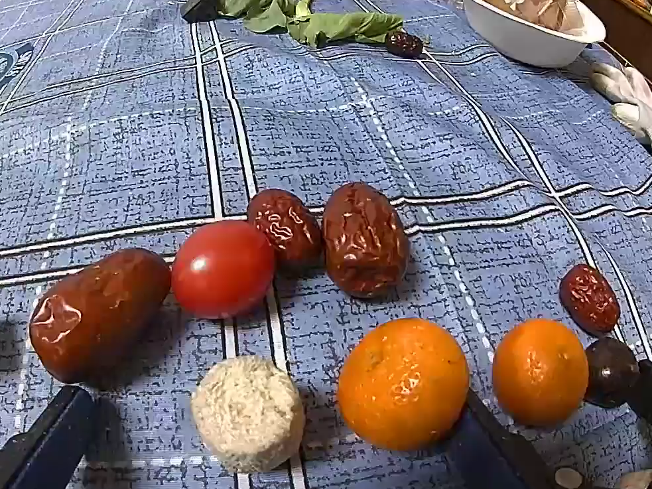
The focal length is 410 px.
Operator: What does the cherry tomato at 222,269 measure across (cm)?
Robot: Roughly 3.1 cm
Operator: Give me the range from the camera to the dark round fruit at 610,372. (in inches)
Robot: Roughly 3.8 in
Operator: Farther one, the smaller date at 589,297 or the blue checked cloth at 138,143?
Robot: The blue checked cloth
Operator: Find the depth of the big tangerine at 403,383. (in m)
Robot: Roughly 0.089 m
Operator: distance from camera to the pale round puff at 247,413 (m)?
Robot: Roughly 0.083 m
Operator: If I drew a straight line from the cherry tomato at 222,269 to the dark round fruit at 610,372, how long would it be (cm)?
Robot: Roughly 13.2 cm
